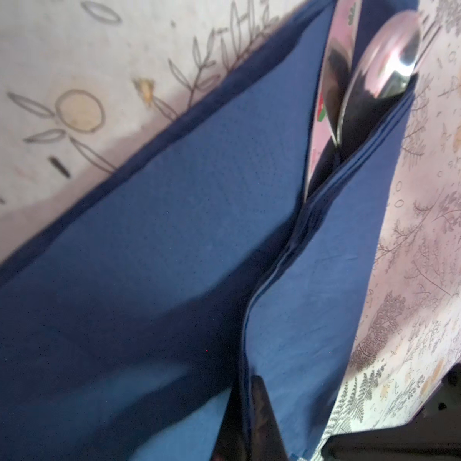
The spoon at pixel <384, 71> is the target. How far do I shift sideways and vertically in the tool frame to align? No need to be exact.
Go 2 in to the right and 4 in up.

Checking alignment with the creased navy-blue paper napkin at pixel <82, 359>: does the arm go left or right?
That's left.

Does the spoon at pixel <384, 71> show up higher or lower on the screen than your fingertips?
The spoon at pixel <384, 71> is higher in the image.

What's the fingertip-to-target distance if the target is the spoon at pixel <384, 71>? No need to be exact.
That's about 5 in.

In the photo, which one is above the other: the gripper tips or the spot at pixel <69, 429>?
In the photo, the gripper tips are above the spot at pixel <69, 429>.

